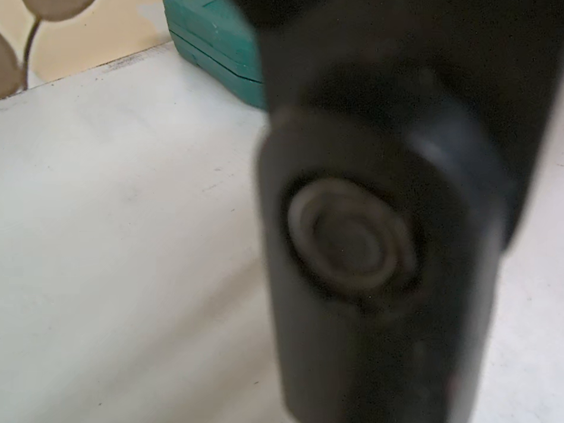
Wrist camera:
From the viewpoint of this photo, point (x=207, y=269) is 248 mm away.
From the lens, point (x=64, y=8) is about 470 mm away.
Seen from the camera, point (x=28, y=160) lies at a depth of 357 mm.
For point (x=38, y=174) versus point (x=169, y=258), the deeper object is point (x=38, y=174).
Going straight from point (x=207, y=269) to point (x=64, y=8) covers 351 mm.
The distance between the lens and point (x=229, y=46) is 368 mm.
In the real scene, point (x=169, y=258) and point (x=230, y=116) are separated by 159 mm, point to point.
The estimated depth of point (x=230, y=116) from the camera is 376 mm.
